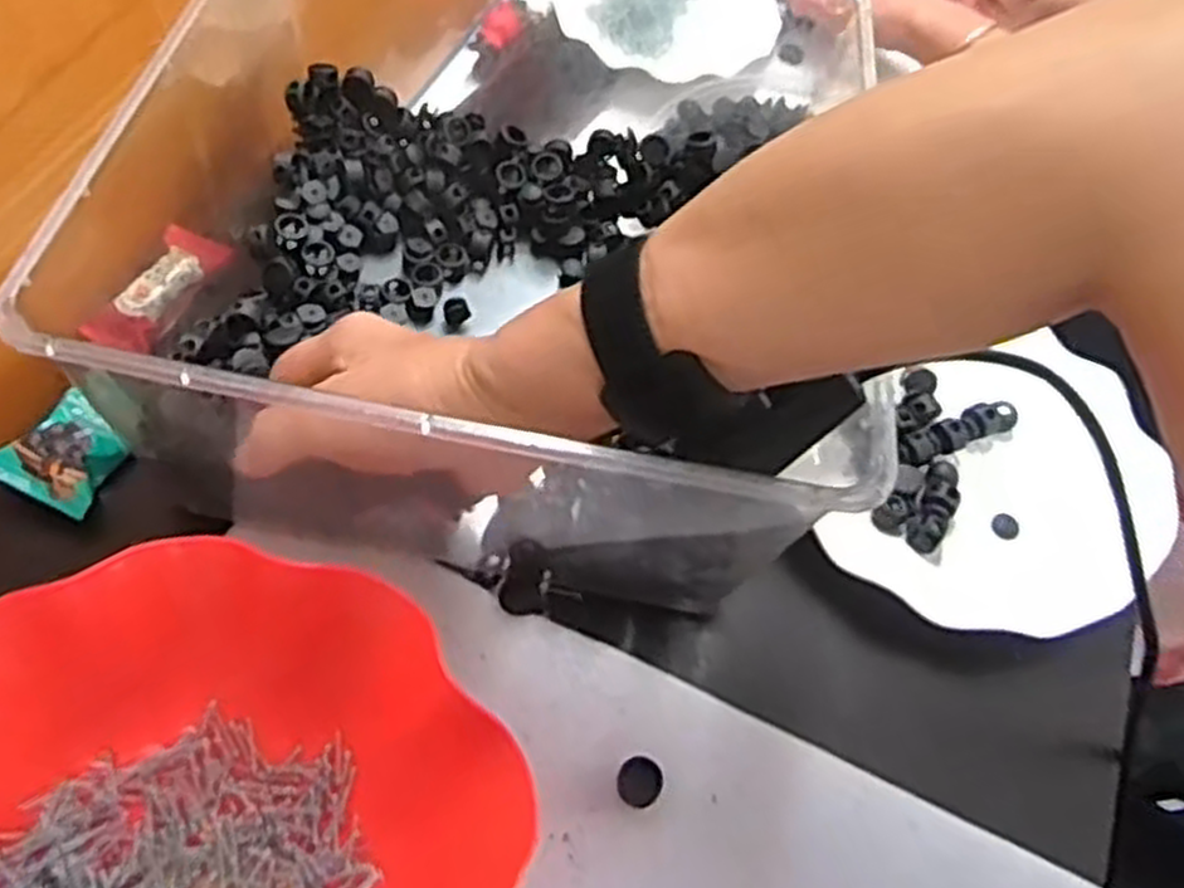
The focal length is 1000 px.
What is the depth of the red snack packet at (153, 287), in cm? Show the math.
Endpoints: (207, 237), (110, 347)
Real size ≈ 7.5 cm
Size in the image = √((207 - 110)² + (347 - 237)²) = 147 px
Distance = focal length · real size / size in the image = 1000 · 7.5 / 147 = 51.0 cm
